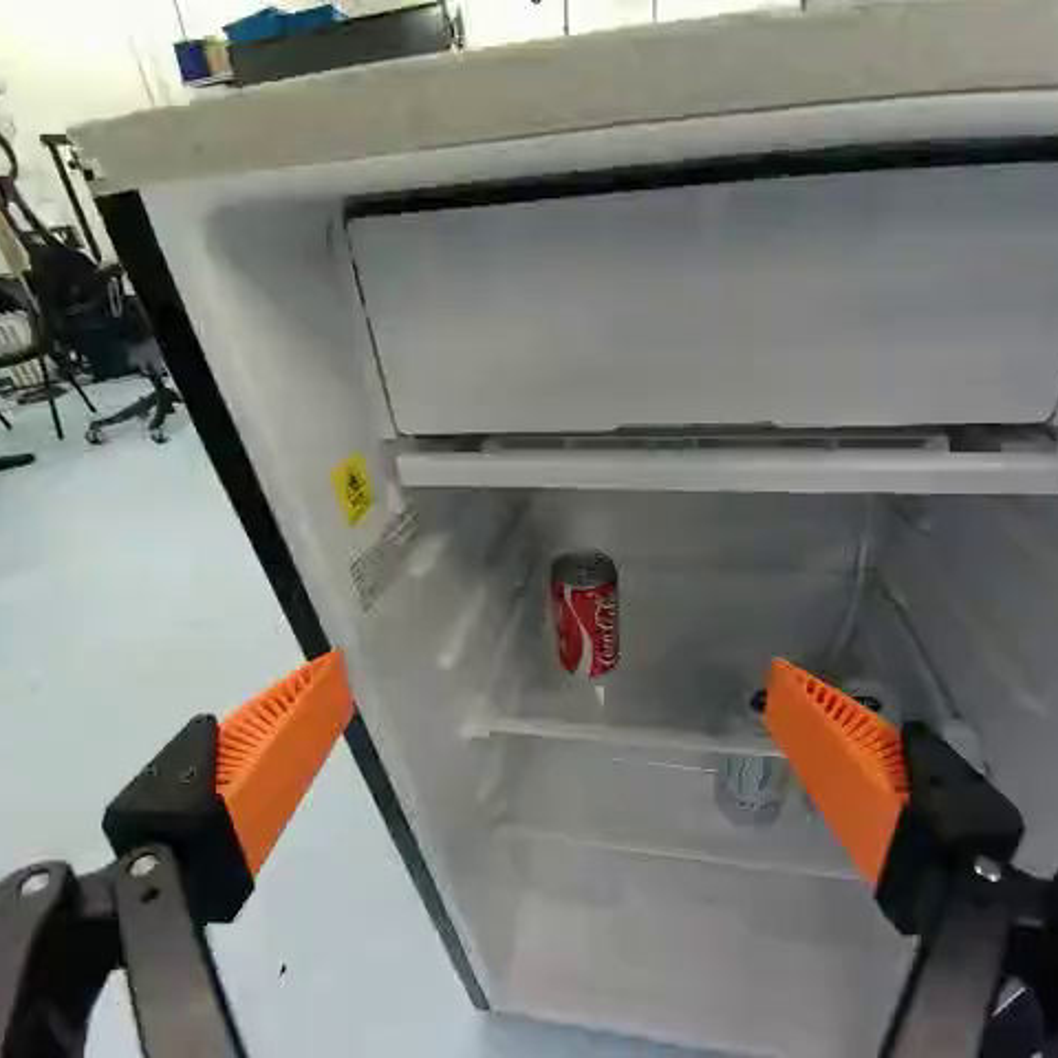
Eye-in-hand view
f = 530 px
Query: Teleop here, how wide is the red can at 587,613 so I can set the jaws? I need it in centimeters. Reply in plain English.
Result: The width across the red can at 587,613 works out to 5.5 centimeters.
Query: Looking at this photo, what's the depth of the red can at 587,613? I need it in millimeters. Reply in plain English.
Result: The distance between the lens and the red can at 587,613 is 446 millimeters.
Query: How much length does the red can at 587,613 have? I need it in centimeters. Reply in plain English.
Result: At its longest, the red can at 587,613 measures roughly 11.0 centimeters.
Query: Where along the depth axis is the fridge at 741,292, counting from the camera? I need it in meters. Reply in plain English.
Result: In this image, the depth of the fridge at 741,292 is roughly 0.231 meters.
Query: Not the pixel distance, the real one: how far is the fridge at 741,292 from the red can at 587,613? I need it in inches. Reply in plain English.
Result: The actual distance between the fridge at 741,292 and the red can at 587,613 is close to 11.0 inches.
